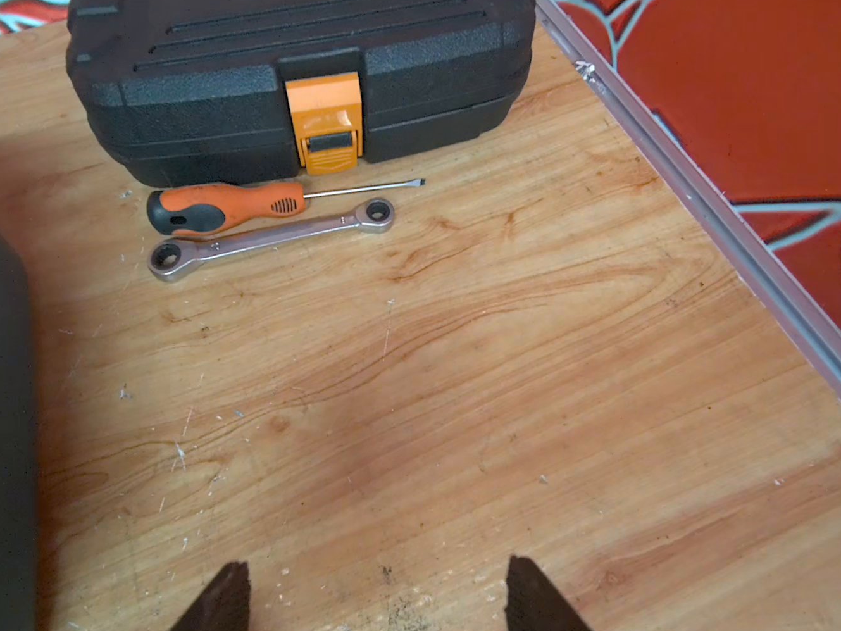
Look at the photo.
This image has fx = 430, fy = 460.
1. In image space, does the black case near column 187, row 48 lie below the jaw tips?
No.
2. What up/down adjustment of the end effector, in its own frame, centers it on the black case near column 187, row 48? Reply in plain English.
Looks like 11.5 cm up.
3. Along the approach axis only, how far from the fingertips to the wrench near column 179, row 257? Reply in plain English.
Approx. 16.5 cm.
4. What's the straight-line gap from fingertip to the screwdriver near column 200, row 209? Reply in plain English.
approx 20.2 cm
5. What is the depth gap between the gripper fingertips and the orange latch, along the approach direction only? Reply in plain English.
Looks like 17.9 cm.
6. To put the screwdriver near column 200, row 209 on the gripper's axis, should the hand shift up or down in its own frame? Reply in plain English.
Move up.
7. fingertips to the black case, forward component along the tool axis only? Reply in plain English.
It's 18.3 cm.
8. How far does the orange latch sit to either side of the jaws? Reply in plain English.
2.9 cm left, roughly.
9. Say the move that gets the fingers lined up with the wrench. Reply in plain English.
Jog 11.2 cm left and 2.3 cm up.
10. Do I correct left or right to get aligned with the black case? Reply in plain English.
Left, that's it.
